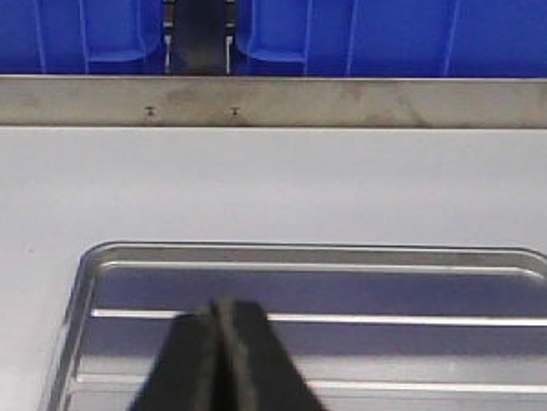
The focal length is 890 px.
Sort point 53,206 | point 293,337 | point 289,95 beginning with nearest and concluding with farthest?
1. point 293,337
2. point 53,206
3. point 289,95

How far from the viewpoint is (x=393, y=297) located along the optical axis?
1.454ft

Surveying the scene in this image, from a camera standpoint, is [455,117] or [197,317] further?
[455,117]

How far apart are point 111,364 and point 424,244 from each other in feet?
0.607

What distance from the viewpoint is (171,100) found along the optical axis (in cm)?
58.7

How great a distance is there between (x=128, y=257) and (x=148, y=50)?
0.182 meters

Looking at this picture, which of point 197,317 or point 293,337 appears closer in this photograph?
point 197,317

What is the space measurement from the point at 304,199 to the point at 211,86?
113mm

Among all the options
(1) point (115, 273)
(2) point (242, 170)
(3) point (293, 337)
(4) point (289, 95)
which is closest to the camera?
(3) point (293, 337)

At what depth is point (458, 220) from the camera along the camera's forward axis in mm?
508

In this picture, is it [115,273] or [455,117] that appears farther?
[455,117]

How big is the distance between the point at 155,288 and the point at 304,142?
0.180 meters

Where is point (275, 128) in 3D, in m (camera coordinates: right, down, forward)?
(0.001, -0.052, 0.599)

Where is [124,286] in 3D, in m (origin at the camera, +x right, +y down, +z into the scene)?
(-0.073, 0.040, 0.440)

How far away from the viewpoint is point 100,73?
1.924 feet

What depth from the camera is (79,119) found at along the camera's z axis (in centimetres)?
59.1

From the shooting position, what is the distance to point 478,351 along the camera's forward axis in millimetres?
412

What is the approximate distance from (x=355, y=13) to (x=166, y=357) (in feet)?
1.607

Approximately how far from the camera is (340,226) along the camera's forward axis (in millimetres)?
499

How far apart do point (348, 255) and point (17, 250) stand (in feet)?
0.567

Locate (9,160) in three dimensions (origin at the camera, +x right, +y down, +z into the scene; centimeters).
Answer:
(-16.4, -2.7, 54.8)

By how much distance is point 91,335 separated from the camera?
1.339 feet

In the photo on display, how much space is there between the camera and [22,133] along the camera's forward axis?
58.0 centimetres
